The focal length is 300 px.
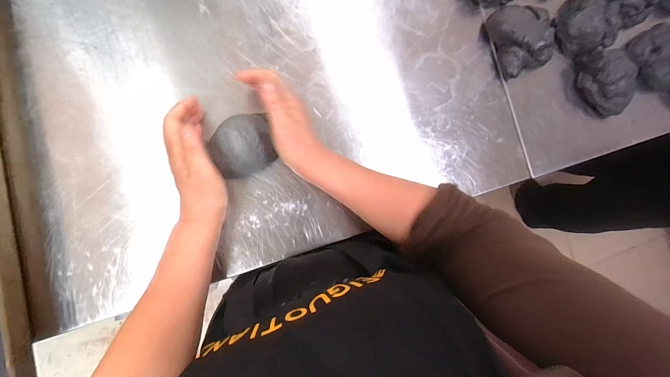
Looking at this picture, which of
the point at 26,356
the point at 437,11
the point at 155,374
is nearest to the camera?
the point at 155,374

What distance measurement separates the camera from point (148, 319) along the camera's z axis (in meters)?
0.266

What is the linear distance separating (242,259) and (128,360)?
15.3cm

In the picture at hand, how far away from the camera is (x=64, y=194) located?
0.354m

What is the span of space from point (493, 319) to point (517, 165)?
0.229 meters

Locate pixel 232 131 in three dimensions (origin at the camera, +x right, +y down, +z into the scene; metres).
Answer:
(-0.114, -0.063, 0.330)

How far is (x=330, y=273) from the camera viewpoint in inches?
12.55

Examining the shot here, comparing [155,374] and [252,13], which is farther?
[252,13]

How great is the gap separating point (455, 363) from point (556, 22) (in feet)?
1.825

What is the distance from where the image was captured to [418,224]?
301 millimetres

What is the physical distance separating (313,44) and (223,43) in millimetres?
119

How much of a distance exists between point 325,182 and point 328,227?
9.1 cm

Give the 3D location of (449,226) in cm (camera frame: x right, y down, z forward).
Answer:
(11.2, 3.7, 29.0)

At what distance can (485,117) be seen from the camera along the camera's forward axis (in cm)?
44.7

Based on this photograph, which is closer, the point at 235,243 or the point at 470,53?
the point at 235,243

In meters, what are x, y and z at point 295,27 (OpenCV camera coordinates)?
(-0.054, -0.223, 0.411)

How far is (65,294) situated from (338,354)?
0.358m

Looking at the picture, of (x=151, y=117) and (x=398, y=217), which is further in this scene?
(x=151, y=117)

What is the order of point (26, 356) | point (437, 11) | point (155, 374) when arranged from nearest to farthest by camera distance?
point (155, 374) < point (26, 356) < point (437, 11)

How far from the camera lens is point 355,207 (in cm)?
32.7

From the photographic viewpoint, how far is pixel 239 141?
33.3cm

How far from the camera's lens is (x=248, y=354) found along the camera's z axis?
19.9cm

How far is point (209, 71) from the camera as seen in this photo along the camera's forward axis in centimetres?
38.6
